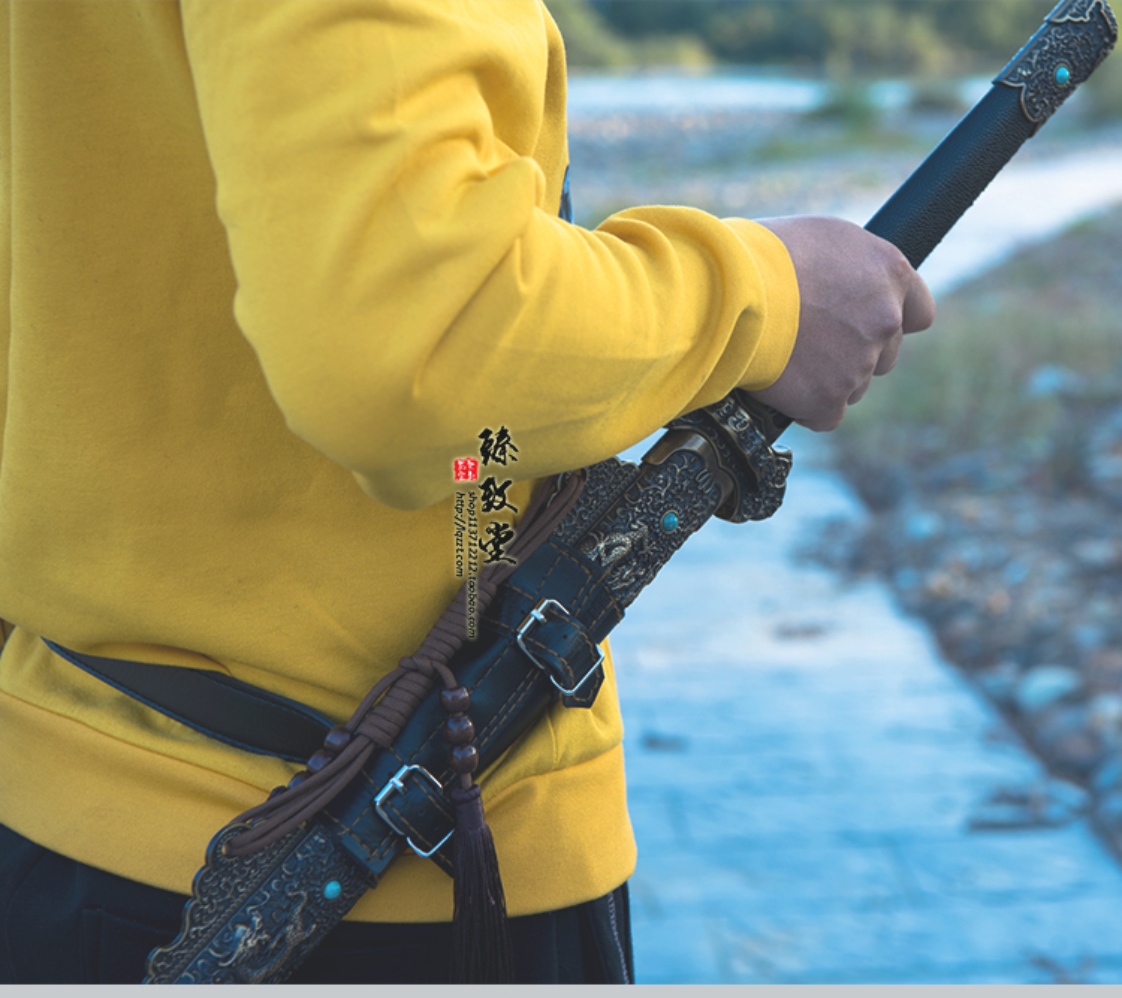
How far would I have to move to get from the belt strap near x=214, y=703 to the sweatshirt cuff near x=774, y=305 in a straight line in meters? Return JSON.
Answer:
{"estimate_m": 0.389}
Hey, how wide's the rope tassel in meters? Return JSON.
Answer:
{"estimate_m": 0.029}
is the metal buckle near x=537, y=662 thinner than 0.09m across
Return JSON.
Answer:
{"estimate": true}
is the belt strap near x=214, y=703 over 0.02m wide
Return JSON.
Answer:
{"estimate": true}
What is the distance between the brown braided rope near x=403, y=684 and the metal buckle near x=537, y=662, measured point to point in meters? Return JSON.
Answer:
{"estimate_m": 0.081}
